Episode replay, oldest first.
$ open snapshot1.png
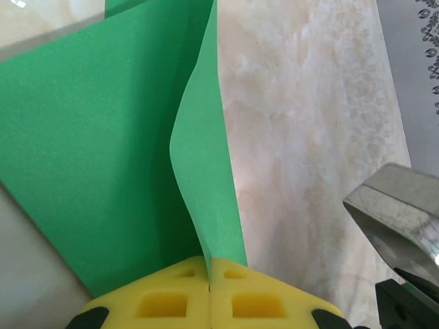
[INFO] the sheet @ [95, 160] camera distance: 80 millimetres
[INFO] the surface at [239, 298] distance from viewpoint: 73 millimetres
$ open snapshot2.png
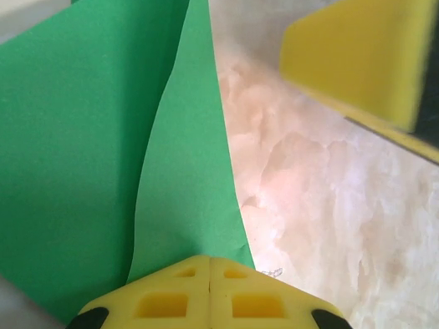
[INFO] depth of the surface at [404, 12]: 58 millimetres
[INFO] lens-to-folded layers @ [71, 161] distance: 72 millimetres
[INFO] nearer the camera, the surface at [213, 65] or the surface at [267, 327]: the surface at [267, 327]
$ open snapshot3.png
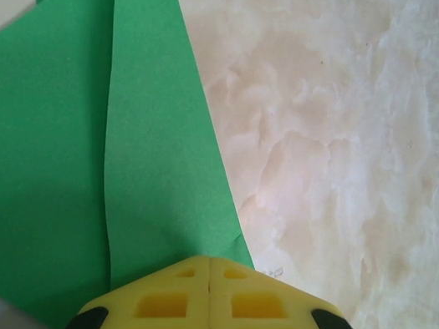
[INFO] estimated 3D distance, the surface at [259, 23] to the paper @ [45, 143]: 84 millimetres
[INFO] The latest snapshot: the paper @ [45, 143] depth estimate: 68 millimetres
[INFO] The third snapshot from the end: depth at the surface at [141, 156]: 92 millimetres
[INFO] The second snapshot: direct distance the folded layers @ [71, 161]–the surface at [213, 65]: 51 millimetres
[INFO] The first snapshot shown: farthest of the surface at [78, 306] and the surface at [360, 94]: the surface at [360, 94]
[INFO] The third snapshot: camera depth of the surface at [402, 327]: 200 millimetres
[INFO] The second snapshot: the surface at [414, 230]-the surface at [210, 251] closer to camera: the surface at [210, 251]
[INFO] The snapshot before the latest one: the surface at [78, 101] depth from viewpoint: 73 millimetres
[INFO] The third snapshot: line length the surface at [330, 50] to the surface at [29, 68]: 127 millimetres
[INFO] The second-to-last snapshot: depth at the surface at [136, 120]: 83 millimetres
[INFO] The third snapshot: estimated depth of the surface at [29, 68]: 66 millimetres
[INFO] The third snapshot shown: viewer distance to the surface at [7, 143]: 64 millimetres
